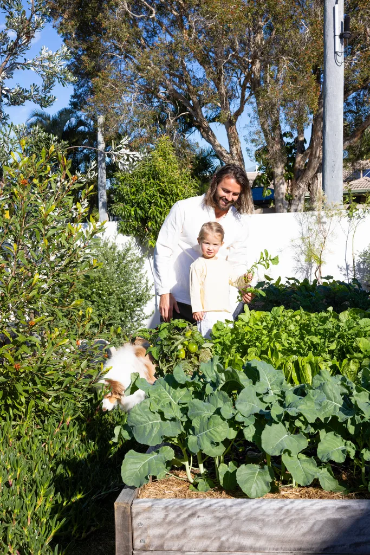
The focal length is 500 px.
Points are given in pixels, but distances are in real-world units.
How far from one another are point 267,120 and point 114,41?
5.52m

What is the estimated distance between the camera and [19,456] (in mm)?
2850

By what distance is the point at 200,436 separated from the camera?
1.80 meters

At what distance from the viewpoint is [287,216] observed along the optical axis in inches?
318

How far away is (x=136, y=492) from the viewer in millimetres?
1808

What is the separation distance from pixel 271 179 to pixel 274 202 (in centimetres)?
239

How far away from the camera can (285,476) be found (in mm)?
1941

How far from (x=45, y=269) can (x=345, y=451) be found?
7.54 ft

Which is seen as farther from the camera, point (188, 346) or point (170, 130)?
point (170, 130)

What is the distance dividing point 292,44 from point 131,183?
8.39 metres

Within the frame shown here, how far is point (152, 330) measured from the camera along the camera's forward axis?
3283mm

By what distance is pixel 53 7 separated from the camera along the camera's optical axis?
16625mm

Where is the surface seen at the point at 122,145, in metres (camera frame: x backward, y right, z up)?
(-8.35, -1.05, 2.20)

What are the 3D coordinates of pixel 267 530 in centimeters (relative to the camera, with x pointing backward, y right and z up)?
(-164, 27, -83)

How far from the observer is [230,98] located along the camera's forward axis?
630 inches

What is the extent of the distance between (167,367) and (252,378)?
3.12 ft

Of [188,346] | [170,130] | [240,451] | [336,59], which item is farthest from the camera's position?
[170,130]

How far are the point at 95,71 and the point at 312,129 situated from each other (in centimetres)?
757

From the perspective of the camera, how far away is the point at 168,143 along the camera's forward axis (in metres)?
8.88

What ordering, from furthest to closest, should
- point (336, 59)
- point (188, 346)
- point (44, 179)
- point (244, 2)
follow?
1. point (244, 2)
2. point (336, 59)
3. point (44, 179)
4. point (188, 346)

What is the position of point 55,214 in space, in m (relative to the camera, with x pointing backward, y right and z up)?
(-3.38, -0.87, 0.42)

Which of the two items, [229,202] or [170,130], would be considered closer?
[229,202]

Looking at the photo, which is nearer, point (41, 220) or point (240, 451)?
point (240, 451)
